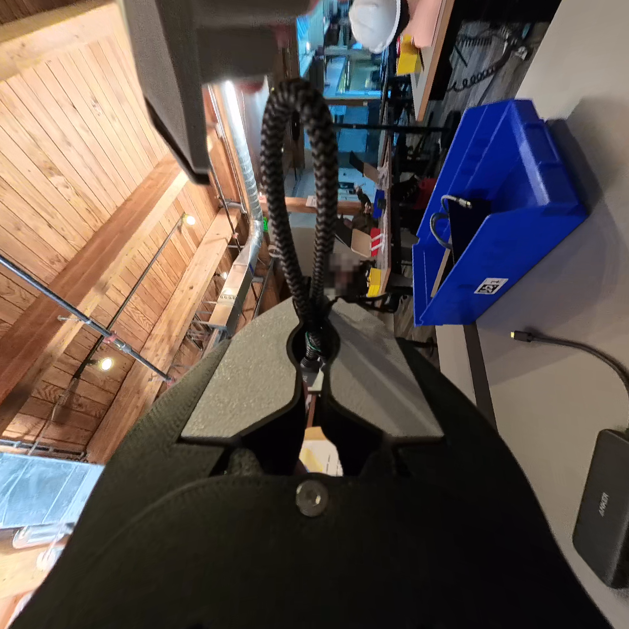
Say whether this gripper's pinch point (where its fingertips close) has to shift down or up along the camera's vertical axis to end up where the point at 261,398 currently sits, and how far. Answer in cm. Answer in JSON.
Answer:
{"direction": "down", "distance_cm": 3.4}

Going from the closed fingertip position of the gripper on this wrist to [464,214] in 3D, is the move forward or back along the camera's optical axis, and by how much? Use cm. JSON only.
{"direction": "forward", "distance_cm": 31.4}

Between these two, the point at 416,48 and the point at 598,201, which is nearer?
the point at 598,201

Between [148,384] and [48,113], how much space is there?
2.523m

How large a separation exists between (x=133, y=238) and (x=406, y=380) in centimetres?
306.8

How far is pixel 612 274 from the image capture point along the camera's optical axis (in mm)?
245

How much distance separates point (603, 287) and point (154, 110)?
0.371m

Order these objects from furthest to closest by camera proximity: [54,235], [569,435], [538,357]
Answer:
[54,235], [538,357], [569,435]

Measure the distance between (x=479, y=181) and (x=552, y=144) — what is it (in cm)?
15.2

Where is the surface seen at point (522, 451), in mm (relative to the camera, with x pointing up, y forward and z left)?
(-175, 336, -265)

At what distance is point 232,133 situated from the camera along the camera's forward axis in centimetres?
348.0

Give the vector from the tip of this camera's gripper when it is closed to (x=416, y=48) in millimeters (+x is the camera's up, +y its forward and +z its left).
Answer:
(1585, 1443, -611)

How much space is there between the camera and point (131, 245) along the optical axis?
2478mm

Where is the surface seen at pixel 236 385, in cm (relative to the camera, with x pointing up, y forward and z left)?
(-2.0, 7.6, 2.3)

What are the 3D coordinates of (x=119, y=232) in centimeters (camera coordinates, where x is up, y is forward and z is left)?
(78.5, 251.5, 185.6)

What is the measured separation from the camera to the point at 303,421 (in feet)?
0.256

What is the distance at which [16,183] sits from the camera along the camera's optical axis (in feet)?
6.193

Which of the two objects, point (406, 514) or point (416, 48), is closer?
point (406, 514)

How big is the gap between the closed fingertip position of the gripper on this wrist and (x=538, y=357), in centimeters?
33.7

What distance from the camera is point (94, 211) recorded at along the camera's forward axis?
2.476 metres

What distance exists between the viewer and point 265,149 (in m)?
0.070

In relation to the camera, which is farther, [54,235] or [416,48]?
[54,235]

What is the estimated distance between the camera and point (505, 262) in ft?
1.122

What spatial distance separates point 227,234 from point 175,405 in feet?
15.484

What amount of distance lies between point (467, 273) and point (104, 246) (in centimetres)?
300.3

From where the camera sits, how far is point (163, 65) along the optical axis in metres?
0.075

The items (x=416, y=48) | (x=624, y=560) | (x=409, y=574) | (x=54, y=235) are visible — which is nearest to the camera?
(x=409, y=574)
